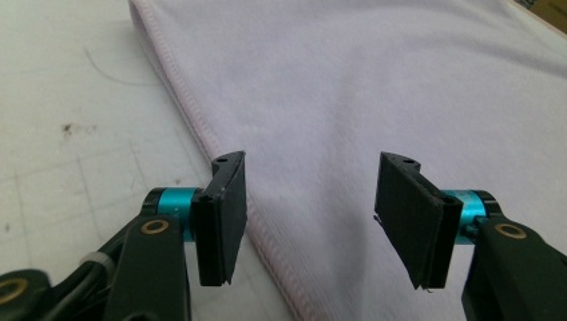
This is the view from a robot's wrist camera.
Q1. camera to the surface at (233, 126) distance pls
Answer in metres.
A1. 0.144

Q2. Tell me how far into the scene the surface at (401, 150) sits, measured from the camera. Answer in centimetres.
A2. 16.3

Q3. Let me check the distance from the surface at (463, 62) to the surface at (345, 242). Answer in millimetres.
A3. 209

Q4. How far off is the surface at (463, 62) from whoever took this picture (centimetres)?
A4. 24.2

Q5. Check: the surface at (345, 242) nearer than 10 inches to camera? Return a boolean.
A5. True

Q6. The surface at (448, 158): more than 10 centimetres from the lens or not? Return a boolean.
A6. True

